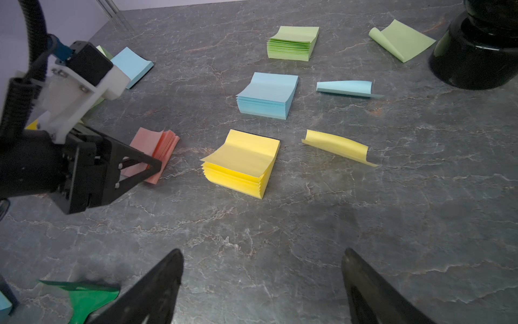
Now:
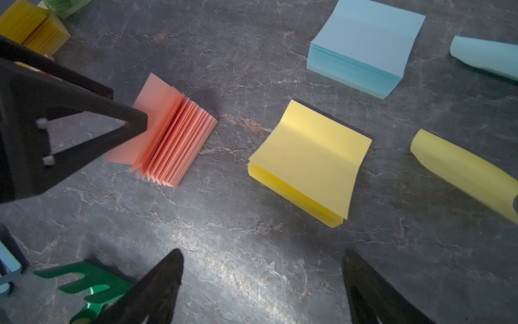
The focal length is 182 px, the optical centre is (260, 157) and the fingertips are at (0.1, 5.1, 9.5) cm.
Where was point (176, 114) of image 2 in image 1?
[156, 149]
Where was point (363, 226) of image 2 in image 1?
[285, 195]
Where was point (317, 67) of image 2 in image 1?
[245, 110]
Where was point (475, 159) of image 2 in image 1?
[340, 138]
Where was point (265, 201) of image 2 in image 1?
[220, 196]
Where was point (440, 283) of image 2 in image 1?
[337, 217]
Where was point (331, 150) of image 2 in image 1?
[257, 151]
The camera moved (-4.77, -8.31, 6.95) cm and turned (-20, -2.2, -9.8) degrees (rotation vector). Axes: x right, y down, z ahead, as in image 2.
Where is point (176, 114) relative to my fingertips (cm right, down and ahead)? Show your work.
Same point in image 1: (156, 149)
Lens distortion: small
Corrected for the turn = (156, 149) rotated by (20, 2.2, 9.8) degrees = (164, 64)
Parallax in y = 64 - 114 = -50 px
Pixels from centre = 64 - 157 = -93 px
Depth = (focal length * move down - pixels from centre * move ahead) / parallax = (182 * (-8.31) - (-93) * 6.95) / (-50) = (-1512.42 - (-646.35)) / (-50) = -866.07 / (-50) = 17.3 cm
Right of the camera ~ -8.0 cm
Down from the camera ~ -3.8 cm
Offset = (right, down, depth) - fingertips = (-8.0, -3.8, 17.3) - (0.1, 5.1, 9.5) = (-8.1, -8.9, 7.8) cm
Between the fingers? no
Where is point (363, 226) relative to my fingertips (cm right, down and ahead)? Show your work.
Same point in image 1: (285, 195)
Lens distortion: small
Corrected for the turn = (285, 195) rotated by (20, 2.2, 9.8) degrees = (290, 135)
Parallax in y = 135 - 226 = -91 px
Pixels from centre = 135 - 157 = -22 px
Depth = (focal length * move down - pixels from centre * move ahead) / parallax = (182 * (-8.31) - (-22) * 6.95) / (-91) = (-1512.42 - (-152.9)) / (-91) = -1359.52 / (-91) = 14.9 cm
Right of the camera ~ 8.5 cm
Down from the camera ~ 5.3 cm
Offset = (right, down, depth) - fingertips = (8.5, 5.3, 14.9) - (0.1, 5.1, 9.5) = (8.4, 0.2, 5.4) cm
Between the fingers? no
